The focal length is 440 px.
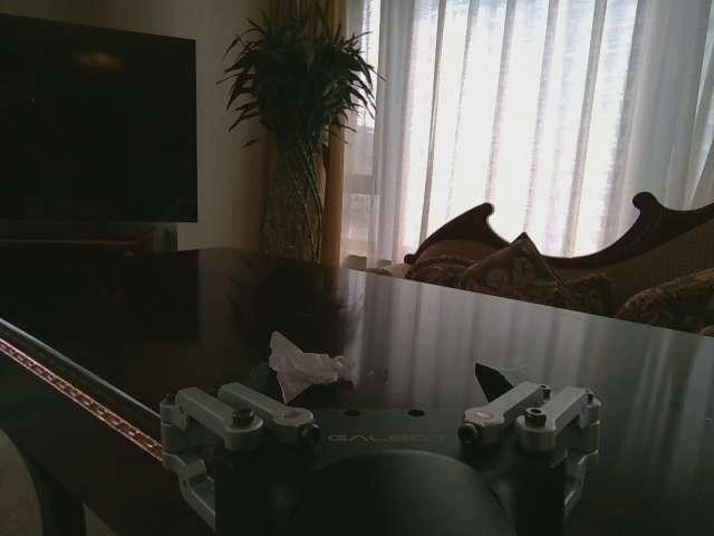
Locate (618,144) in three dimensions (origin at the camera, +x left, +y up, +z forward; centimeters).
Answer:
(-121.8, 57.7, 196.9)

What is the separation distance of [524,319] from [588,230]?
1871mm

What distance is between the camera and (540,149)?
2154 mm

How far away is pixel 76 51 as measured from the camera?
1.96 m

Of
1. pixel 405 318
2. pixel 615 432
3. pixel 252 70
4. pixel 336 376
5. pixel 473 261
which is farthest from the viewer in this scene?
pixel 252 70

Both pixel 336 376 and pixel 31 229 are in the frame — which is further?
pixel 31 229

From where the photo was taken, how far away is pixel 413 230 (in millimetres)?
2603

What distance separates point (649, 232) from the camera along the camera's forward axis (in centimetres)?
146.7

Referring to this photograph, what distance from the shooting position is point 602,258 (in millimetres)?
1548

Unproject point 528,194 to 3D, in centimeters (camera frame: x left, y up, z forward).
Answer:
(-90.0, 38.8, 221.6)

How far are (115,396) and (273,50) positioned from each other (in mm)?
1891

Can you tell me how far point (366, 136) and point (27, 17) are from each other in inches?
68.22

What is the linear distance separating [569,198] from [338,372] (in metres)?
2.13

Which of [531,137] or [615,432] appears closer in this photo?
[615,432]

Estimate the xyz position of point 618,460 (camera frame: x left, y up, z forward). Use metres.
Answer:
(-0.147, -0.105, 0.237)

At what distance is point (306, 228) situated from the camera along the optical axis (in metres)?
2.23

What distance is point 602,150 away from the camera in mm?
2006

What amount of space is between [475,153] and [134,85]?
175.5 centimetres

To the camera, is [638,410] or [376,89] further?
[376,89]

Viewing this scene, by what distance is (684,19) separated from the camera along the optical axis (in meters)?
1.79

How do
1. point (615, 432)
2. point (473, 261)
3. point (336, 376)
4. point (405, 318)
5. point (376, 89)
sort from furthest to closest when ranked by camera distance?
point (376, 89)
point (473, 261)
point (405, 318)
point (336, 376)
point (615, 432)

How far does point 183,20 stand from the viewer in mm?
2362

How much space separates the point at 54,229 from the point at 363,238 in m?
1.71
